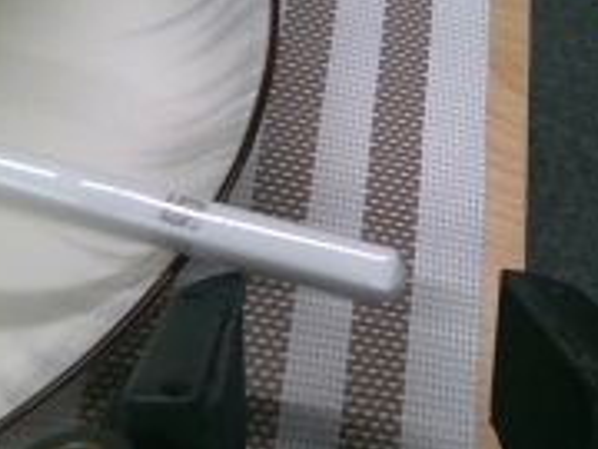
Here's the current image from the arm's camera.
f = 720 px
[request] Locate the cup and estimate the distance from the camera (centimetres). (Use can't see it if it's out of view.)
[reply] can't see it
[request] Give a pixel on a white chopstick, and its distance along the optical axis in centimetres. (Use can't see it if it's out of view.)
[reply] (x=8, y=177), 12.0 cm
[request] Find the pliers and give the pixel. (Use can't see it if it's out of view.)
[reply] can't see it
